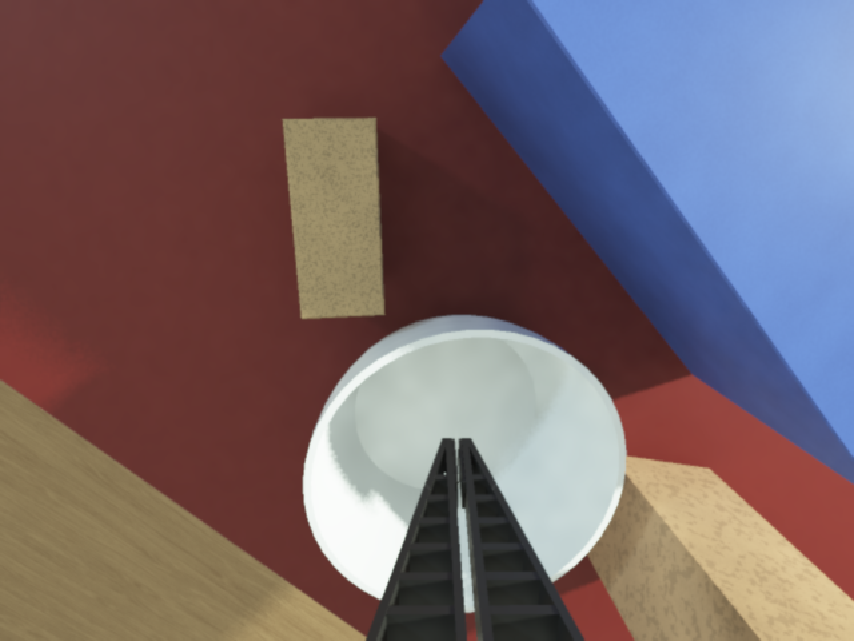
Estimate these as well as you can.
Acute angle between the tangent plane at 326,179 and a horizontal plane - 0°
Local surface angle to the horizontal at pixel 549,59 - 90°
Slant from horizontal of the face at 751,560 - 90°
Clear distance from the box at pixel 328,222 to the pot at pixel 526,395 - 13 mm
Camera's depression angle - 71°
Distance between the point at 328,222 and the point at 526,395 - 165 mm
